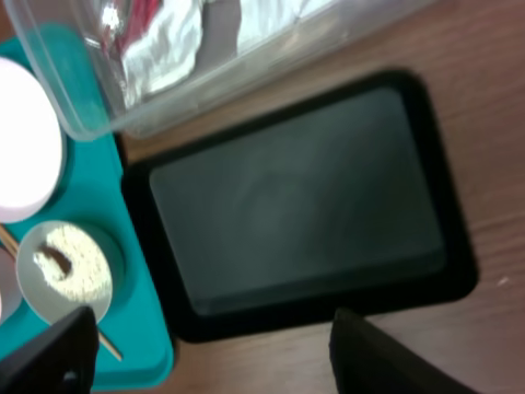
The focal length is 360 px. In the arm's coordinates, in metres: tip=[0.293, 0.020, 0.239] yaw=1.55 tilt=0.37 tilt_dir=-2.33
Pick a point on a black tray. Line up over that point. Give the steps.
Black tray: at (296, 212)
Where the gripper would land: (288, 186)
Offset right in the picture ≈ 0.008 m
Offset up in the picture ≈ -0.024 m
Picture right, in the arm's axes = (cos(yaw), sin(yaw)) = (cos(1.55), sin(1.55)) = (0.021, 1.000)
Picture up, in the arm's axes = (-sin(yaw), cos(yaw)) = (-1.000, 0.021)
Move = offset right × picture right + offset up × picture up = 0.008 × (0.021, 1.000) + (-0.024) × (-1.000, 0.021) = (0.024, 0.007) m
Goal = tip + move = (0.293, 0.020) + (0.024, 0.007) = (0.317, 0.027) m
Distance to move = √(0.024² + 0.007²) = 0.025 m
Lined up before moving (within 0.02 m)? 0.025 ≥ 0.02, so no
